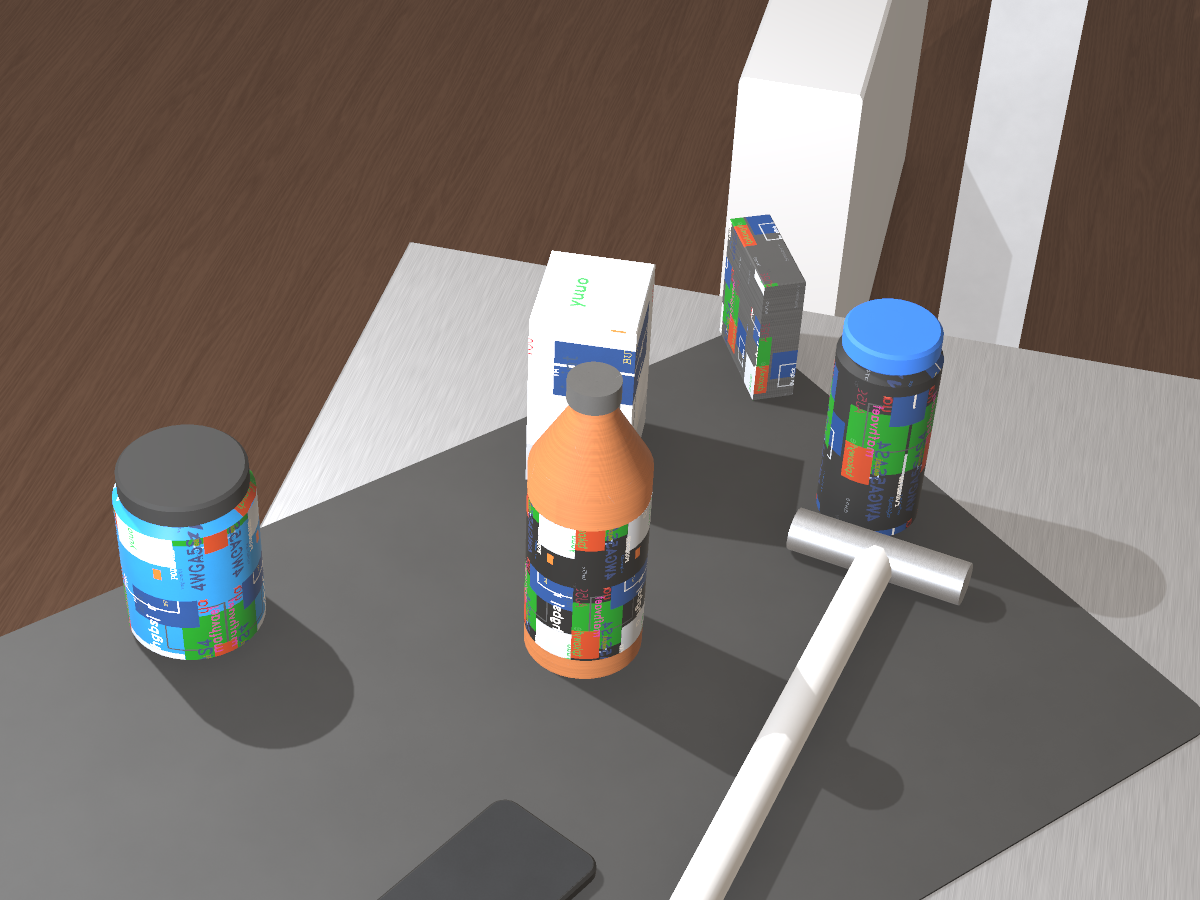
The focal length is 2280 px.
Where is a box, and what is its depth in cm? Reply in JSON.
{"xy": [762, 306], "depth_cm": 146.3}
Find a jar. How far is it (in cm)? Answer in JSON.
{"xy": [880, 415], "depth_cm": 134.6}
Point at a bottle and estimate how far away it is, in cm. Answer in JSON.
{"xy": [587, 532], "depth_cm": 124.2}
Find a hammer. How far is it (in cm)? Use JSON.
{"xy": [813, 679], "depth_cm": 128.9}
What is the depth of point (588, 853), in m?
1.212
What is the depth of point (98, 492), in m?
2.724
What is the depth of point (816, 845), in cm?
123.1
